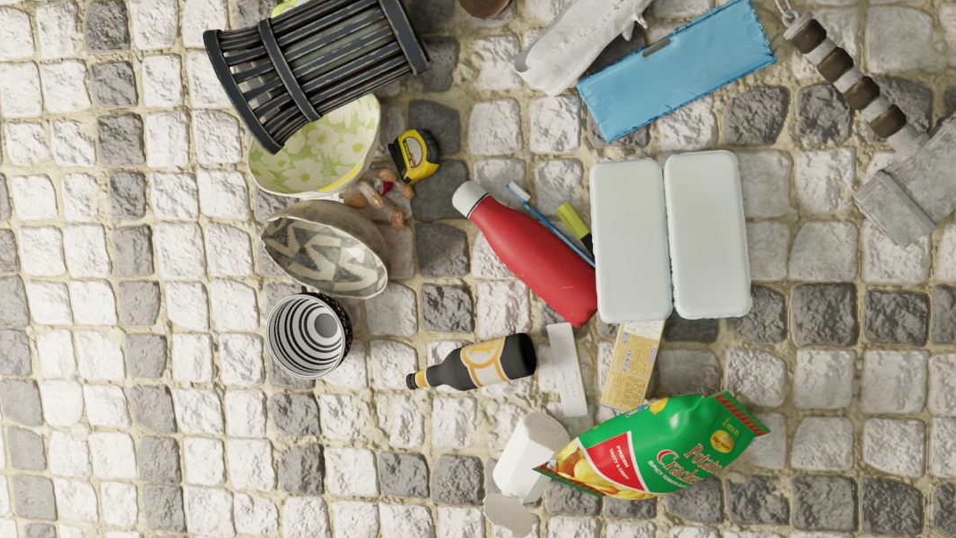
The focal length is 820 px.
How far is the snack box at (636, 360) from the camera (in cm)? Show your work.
Edge pixels: (644, 321), (620, 411)
True size across the view ≈ 11.9 cm
Size in the image = √((644 − 620)² + (411 − 321)²) = 93 px
Depth = focal length × true size / size in the image = 820 × 11.9 / 93 = 104.9 cm
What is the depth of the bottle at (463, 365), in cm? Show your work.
Edge pixels: (405, 381), (535, 351)
True size across the view ≈ 18.2 cm
Size in the image = √((535 − 405)² + (381 − 351)²) = 133 px
Depth = focal length × true size / size in the image = 820 × 18.2 / 133 = 112.2 cm
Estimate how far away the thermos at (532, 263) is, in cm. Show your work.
Edge pixels: (459, 186), (596, 308)
True size across the view ≈ 23.8 cm
Size in the image = √((596 − 459)² + (308 − 186)²) = 183 px
Depth = focal length × true size / size in the image = 820 × 23.8 / 183 = 106.6 cm
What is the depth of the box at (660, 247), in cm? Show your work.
Edge pixels: (683, 152), (684, 318)
True size across the view ≈ 20.2 cm
Size in the image = √((684 − 683)² + (318 − 152)²) = 166 px
Depth = focal length × true size / size in the image = 820 × 20.2 / 166 = 99.8 cm
